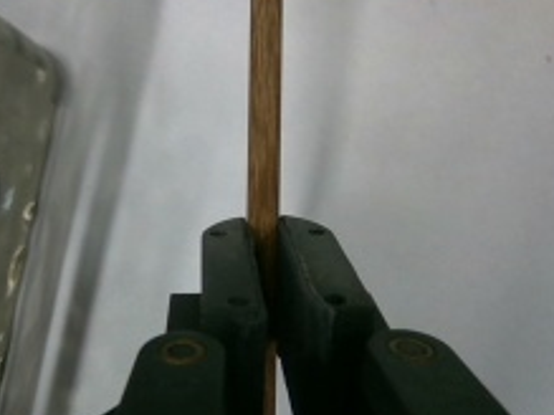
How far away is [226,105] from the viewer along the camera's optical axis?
6.21 inches

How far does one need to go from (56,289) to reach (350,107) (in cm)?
10.2

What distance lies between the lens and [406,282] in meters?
0.160

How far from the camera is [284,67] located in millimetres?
158

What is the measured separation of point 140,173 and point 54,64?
3.9 cm

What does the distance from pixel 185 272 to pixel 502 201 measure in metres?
0.091

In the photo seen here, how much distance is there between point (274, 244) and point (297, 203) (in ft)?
0.208

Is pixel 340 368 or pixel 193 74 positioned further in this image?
pixel 193 74

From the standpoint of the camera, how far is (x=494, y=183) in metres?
0.160

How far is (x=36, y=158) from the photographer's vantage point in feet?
0.482

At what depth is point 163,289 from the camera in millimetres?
160

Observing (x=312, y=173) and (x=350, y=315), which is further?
(x=312, y=173)

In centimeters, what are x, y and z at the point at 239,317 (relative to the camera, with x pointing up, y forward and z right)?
(-1.5, 7.4, -0.5)

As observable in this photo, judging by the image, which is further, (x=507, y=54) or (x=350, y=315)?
(x=507, y=54)

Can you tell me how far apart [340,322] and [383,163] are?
0.092 meters

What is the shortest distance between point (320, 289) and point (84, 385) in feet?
0.370

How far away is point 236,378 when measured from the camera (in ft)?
0.238

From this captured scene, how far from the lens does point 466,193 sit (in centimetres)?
16.0

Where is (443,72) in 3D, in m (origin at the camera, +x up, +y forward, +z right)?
(0.037, 0.158, 0.045)

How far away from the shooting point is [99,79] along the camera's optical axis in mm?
157

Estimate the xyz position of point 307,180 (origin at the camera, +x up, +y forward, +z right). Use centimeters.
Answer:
(0.7, 15.9, 0.8)
